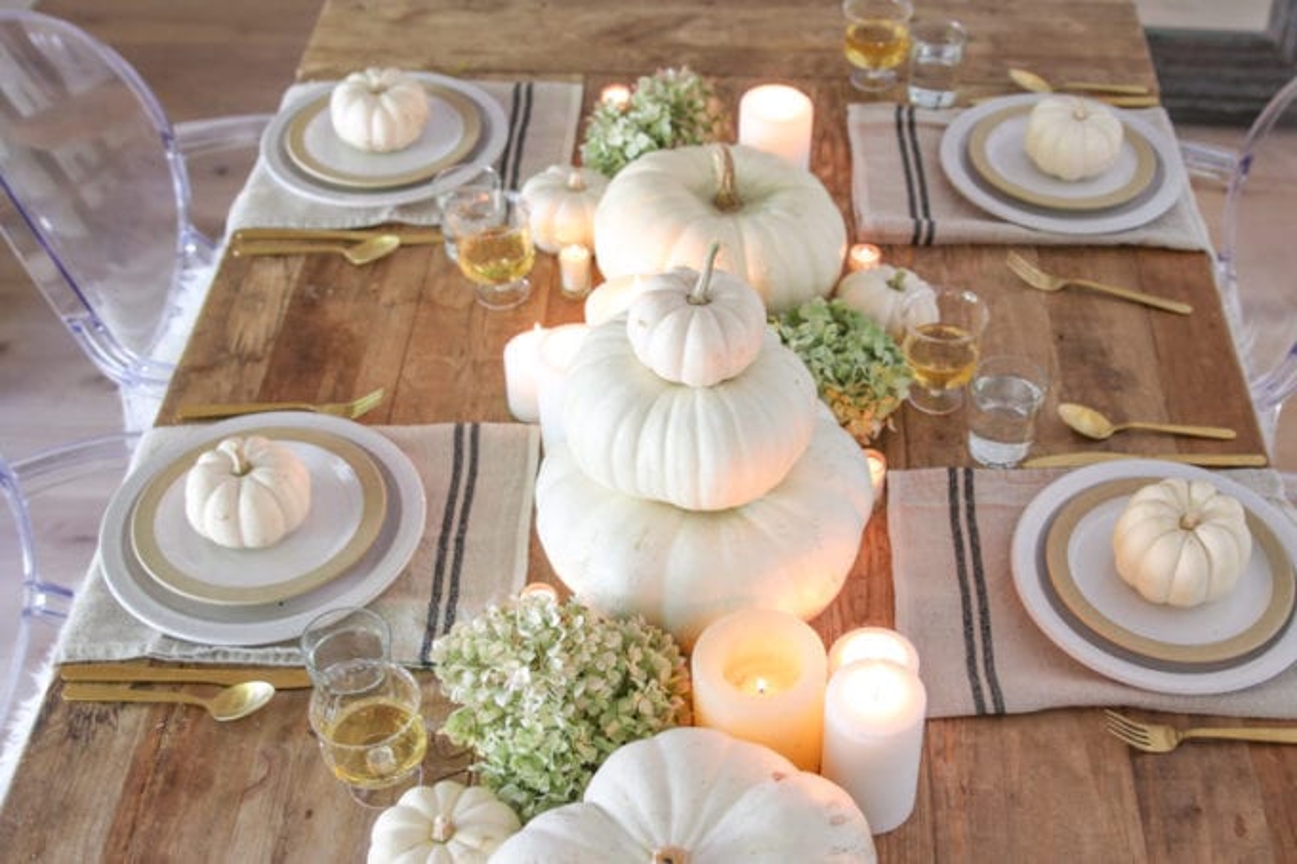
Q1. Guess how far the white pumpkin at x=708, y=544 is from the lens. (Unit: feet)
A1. 5.7 ft

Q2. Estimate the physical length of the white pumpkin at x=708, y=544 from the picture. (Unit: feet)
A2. 0.9 ft

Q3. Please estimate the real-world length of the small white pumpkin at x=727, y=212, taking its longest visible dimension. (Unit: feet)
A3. 0.8 ft

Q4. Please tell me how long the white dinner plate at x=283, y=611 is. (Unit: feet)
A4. 0.9 ft

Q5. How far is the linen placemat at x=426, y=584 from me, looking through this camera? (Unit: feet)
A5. 6.1 ft

